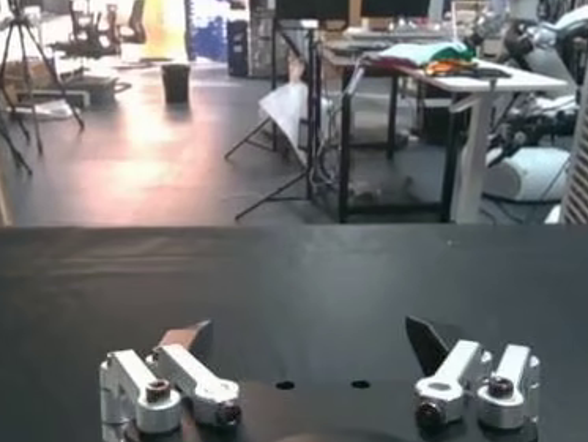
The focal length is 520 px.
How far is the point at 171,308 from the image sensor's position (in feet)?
1.483

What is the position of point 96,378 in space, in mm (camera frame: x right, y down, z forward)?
(-142, 113, 373)

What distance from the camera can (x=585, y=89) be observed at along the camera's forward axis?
50.42 inches

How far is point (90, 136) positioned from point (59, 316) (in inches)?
150.67

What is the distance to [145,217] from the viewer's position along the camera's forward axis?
262.2 cm

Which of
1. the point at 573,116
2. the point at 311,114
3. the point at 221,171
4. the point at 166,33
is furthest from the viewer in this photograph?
the point at 166,33

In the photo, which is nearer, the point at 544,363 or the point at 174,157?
the point at 544,363

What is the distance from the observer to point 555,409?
1.144ft

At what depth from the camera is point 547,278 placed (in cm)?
49.6

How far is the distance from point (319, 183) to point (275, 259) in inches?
82.15

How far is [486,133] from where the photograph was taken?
5.219 ft

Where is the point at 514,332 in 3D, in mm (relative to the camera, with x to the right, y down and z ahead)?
(179, 90, 423)

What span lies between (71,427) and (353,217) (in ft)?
7.452

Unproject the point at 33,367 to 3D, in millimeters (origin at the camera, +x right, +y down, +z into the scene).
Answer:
(-193, 108, 383)

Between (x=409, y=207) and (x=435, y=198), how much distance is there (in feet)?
0.865

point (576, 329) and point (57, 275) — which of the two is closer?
point (576, 329)

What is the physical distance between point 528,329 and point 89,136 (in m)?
4.002

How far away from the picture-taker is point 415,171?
10.515ft

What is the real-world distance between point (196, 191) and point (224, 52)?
3697 mm

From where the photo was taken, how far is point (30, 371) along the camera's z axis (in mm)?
380

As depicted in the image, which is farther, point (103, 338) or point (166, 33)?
point (166, 33)

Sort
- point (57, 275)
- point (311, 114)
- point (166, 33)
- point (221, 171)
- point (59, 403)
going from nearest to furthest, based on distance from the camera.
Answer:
point (59, 403) < point (57, 275) < point (311, 114) < point (221, 171) < point (166, 33)

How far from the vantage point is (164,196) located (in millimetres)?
2862
